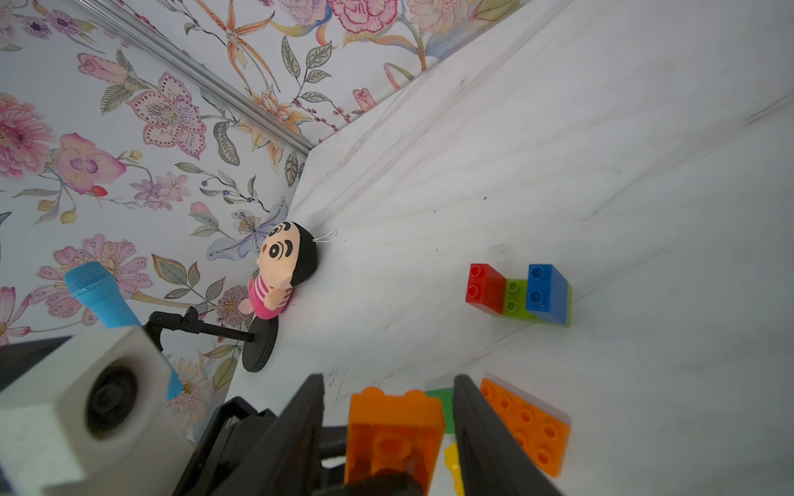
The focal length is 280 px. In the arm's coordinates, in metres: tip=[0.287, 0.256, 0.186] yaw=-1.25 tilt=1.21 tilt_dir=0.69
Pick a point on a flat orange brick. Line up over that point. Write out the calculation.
Flat orange brick: at (526, 423)
Going straight down, the gripper lands at: (547, 419)
Gap right in the image: about -0.014 m
Gap up in the image: about -0.002 m
Image right, in the arm's axes = (cos(yaw), sin(yaw)) = (cos(-1.25), sin(-1.25)) = (0.315, -0.949)
Image up, in the arm's axes = (-sin(yaw), cos(yaw)) = (0.949, 0.315)
Move = gap right * image right + gap up * image up = -0.014 * (0.315, -0.949) + (-0.002) * (0.949, 0.315) = (-0.006, 0.013) m
Target = tip + move = (0.287, 0.256) + (-0.006, 0.013) = (0.281, 0.269) m
Distance to move = sqrt((-0.006)^2 + 0.013^2) = 0.014 m
Already lined up (within 0.02 m)? 0.014 < 0.02, so yes
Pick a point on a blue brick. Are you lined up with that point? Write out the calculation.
Blue brick: at (547, 295)
Going straight down, the gripper lands at: (547, 419)
Gap right in the image: about 0.031 m
Gap up in the image: about 0.064 m
Image right, in the arm's axes = (cos(yaw), sin(yaw)) = (cos(-1.25), sin(-1.25)) = (0.315, -0.949)
Image up, in the arm's axes = (-sin(yaw), cos(yaw)) = (0.949, 0.315)
Move = gap right * image right + gap up * image up = 0.031 * (0.315, -0.949) + 0.064 * (0.949, 0.315) = (0.071, -0.009) m
Target = tip + move = (0.287, 0.256) + (0.071, -0.009) = (0.358, 0.247) m
Distance to move = sqrt(0.071^2 + (-0.009)^2) = 0.072 m
Lined up (within 0.02 m)? 0.072 >= 0.02, so no
